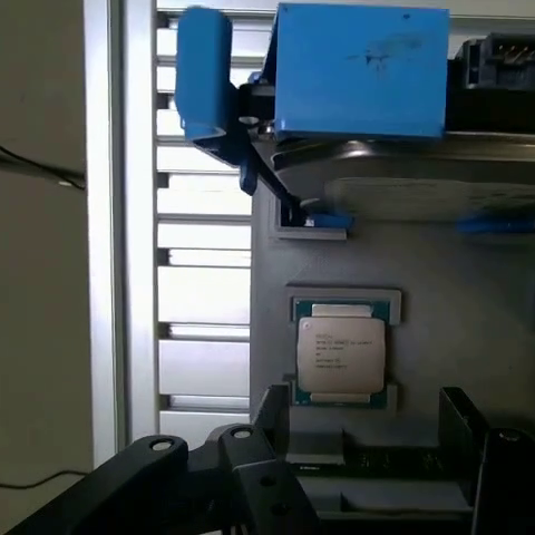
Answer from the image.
- width of the small square silver-topped cpu? I need it in inches.
- ~1.6 inches.
